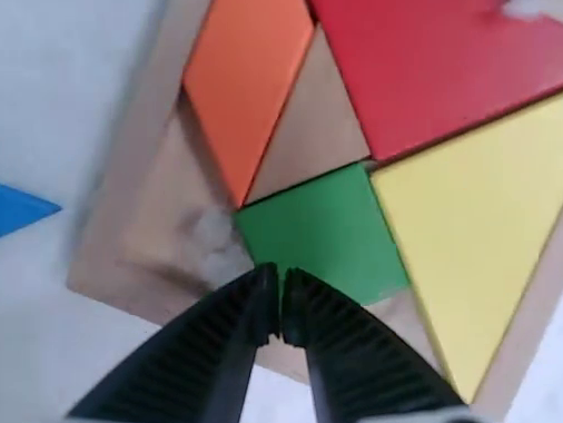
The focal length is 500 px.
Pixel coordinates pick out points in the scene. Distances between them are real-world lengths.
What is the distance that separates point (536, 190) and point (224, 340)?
0.277 ft

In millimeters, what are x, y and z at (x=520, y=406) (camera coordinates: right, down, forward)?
(67, 55, 140)

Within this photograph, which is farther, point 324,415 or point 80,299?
point 80,299

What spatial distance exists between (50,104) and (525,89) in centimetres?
11.6

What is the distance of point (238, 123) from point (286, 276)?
0.127 ft

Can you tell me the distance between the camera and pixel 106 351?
137mm

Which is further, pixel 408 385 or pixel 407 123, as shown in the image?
pixel 407 123

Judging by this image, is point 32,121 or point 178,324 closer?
point 178,324

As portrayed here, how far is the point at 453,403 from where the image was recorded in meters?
0.081

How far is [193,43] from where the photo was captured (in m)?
0.118

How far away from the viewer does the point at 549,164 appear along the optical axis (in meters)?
0.122

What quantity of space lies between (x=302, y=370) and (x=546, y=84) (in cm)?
9.4

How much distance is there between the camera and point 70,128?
12.8cm

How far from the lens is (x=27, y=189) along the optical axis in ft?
0.426

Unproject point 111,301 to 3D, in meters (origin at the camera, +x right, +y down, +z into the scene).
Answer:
(-0.043, 0.023, 0.129)

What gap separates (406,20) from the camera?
0.383 feet

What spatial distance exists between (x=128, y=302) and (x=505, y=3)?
0.384 ft

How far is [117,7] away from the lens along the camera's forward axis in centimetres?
12.3

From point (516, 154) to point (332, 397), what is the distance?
0.077 meters

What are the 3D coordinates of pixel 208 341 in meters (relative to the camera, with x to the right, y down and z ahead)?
(-0.014, 0.025, 0.099)

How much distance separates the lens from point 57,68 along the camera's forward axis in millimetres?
125
